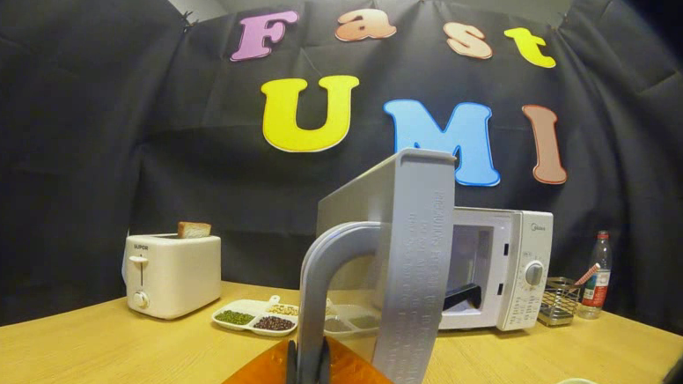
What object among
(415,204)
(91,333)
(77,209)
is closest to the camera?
(415,204)

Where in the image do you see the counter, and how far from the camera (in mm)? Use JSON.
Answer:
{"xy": [87, 376], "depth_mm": 148}

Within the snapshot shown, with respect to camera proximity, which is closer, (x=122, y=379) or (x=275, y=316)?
(x=122, y=379)

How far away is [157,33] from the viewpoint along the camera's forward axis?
2.555 feet

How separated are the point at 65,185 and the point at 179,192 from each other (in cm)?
37.9

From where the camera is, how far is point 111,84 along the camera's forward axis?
62.7 cm

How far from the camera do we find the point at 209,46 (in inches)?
36.93

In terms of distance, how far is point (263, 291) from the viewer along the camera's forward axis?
68.0 centimetres

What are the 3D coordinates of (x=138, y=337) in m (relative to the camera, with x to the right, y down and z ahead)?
(-0.294, 0.238, 0.291)

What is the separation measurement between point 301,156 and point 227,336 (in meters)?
0.594

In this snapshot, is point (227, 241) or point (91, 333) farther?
point (227, 241)

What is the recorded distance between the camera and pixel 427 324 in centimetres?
11.1

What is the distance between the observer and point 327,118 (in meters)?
0.836

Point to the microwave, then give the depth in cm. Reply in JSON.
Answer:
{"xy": [498, 270], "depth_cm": 42.3}

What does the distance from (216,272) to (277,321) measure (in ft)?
0.673

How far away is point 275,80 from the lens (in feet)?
2.900

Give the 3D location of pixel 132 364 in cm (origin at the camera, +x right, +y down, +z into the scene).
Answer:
(-24.7, 23.1, 21.5)

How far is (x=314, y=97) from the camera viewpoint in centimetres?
85.7

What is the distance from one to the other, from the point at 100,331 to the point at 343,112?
845 mm
